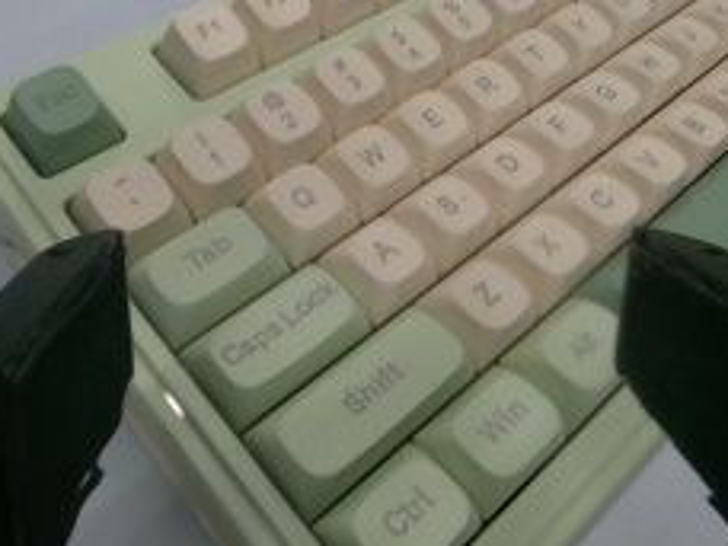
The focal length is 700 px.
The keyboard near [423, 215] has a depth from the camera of 14.2 centimetres.
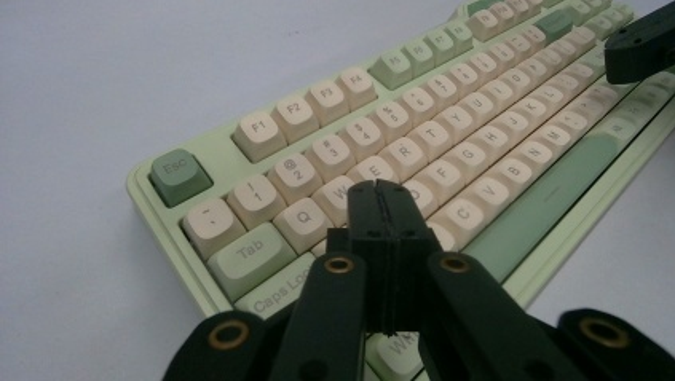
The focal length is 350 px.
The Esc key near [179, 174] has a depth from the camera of 13.3 centimetres.
